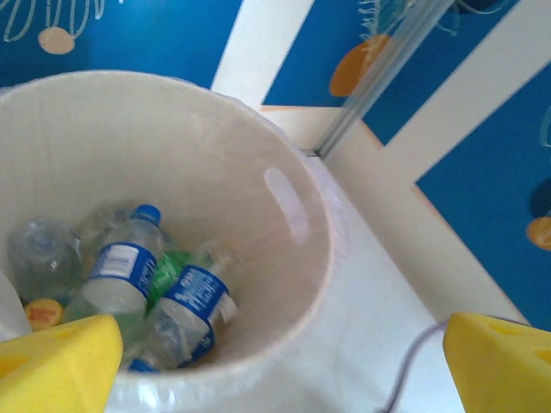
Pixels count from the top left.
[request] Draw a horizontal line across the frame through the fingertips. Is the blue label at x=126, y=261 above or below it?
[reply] Above
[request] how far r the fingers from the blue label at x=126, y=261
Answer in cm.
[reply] Approx. 25.8 centimeters
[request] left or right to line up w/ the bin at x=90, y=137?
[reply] Left
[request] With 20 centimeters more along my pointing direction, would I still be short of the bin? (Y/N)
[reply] Y
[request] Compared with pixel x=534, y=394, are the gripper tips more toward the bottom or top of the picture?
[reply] Top
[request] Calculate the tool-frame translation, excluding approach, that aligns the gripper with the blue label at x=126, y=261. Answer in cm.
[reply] Left by 14.0 centimeters and down by 10.9 centimeters
